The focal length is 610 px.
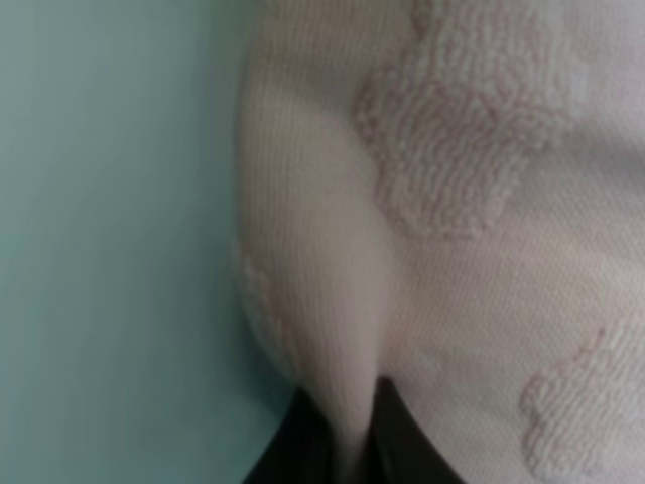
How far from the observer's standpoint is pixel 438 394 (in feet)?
0.361

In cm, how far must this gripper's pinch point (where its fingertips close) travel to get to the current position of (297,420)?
3.4

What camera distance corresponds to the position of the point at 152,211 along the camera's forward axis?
4.14 inches

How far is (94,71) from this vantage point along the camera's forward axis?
99 mm

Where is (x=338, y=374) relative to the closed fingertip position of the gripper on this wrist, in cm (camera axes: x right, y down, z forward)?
(0.0, -0.9, -2.1)

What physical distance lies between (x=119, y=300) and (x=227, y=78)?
44 mm

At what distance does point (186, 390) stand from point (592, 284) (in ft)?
0.247

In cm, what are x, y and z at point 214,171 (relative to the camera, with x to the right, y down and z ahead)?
(-1.9, -1.2, 10.4)

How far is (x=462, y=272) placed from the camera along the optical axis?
10.4 centimetres

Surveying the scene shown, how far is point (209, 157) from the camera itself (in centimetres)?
10.3

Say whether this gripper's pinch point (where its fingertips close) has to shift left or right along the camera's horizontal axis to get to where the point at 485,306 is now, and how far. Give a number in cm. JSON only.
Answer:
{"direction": "right", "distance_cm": 2.5}

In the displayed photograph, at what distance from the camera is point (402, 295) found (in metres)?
0.106

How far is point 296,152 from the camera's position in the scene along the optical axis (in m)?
0.099

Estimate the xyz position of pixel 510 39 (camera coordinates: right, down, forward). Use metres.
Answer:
(0.028, -0.031, 0.094)

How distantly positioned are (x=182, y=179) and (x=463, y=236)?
4.8cm

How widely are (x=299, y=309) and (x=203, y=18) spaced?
0.049 metres

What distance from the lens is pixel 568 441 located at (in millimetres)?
99

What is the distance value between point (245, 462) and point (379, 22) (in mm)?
84

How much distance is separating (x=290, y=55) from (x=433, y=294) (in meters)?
0.046

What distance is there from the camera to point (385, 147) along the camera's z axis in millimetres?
99

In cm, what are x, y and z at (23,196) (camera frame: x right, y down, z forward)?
(-5.0, -0.8, 10.4)
